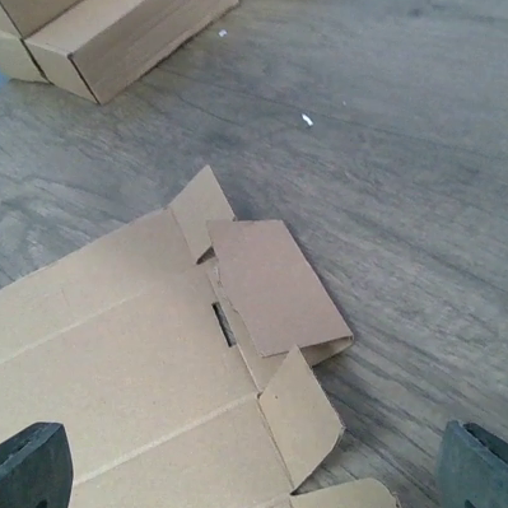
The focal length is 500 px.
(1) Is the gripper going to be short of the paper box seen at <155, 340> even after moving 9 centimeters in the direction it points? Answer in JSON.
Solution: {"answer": true}
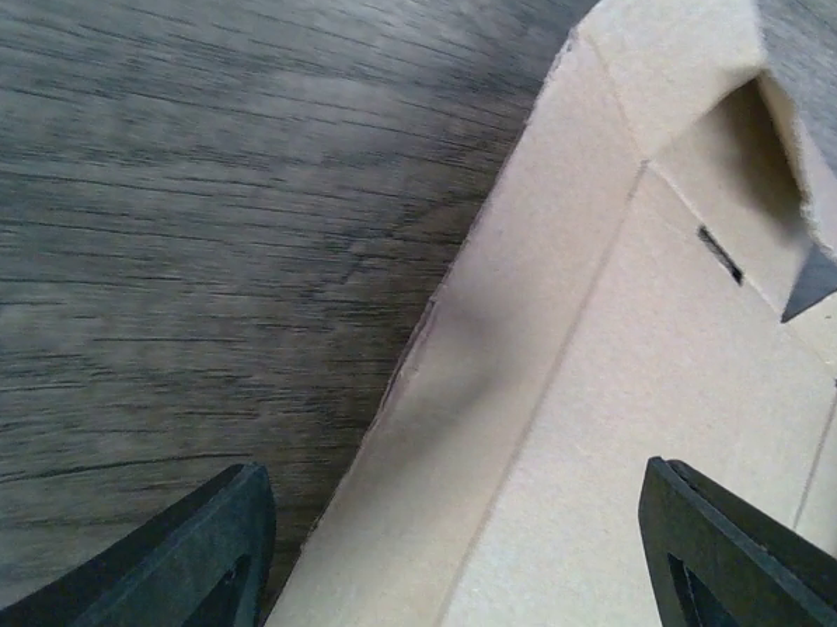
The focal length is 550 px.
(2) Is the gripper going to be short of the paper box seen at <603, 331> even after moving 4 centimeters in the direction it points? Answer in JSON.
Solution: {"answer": true}
